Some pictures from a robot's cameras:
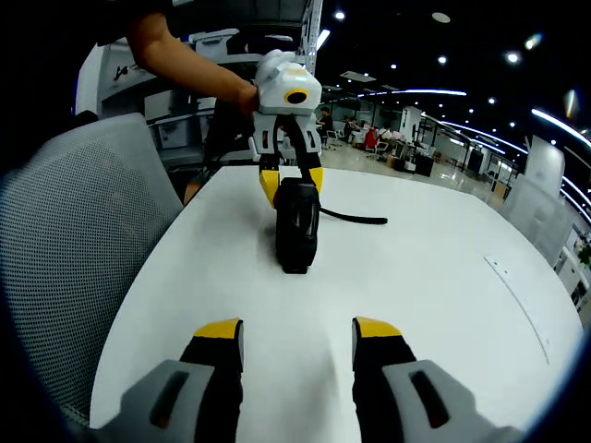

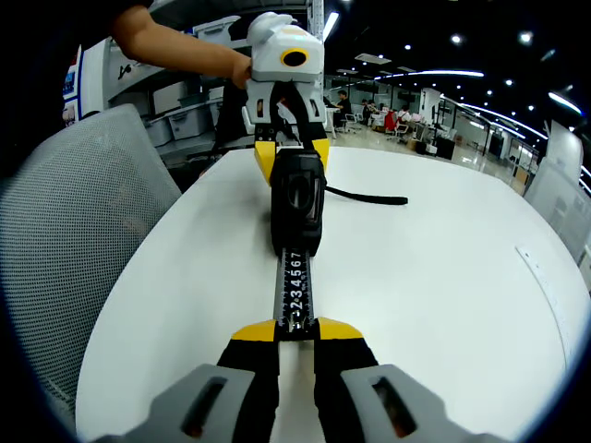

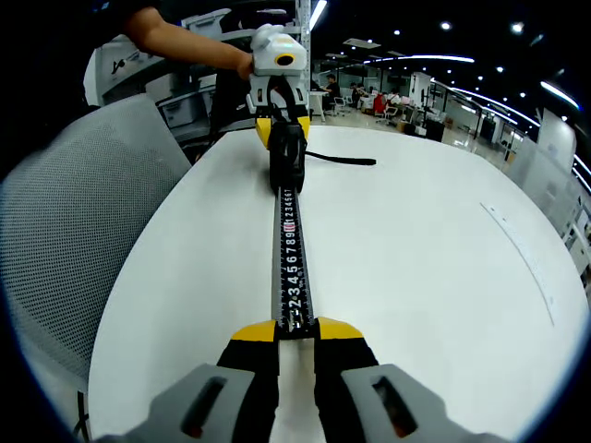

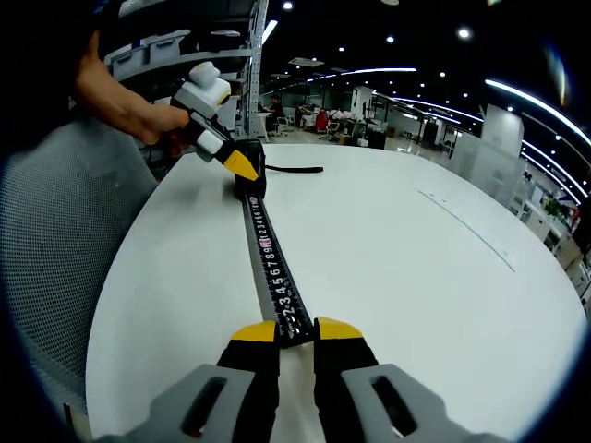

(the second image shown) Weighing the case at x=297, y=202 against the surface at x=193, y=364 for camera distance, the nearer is the surface at x=193, y=364.
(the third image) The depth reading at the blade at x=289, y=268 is 0.155 m.
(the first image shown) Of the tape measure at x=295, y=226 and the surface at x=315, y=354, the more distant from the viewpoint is the tape measure at x=295, y=226.
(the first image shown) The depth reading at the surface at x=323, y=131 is 4.517 m.
